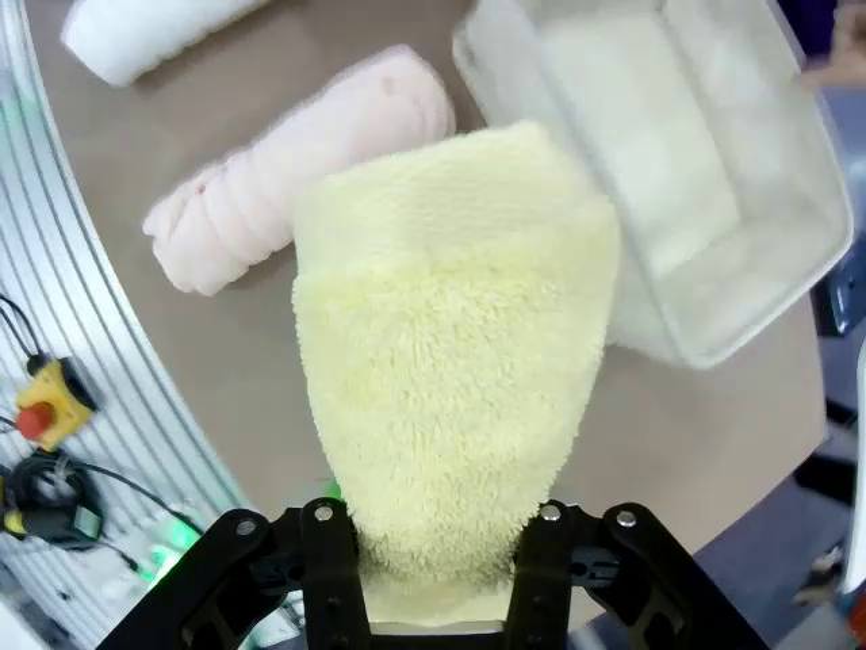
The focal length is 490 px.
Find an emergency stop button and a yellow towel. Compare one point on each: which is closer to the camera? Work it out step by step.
Emergency stop button: pixel (48, 401), depth: about 41.3 cm
Yellow towel: pixel (453, 367), depth: about 9.1 cm
Depths: 9.1 < 41.3
Answer: yellow towel
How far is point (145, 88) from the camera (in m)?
0.304
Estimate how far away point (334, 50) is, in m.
0.322
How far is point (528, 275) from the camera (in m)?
0.087
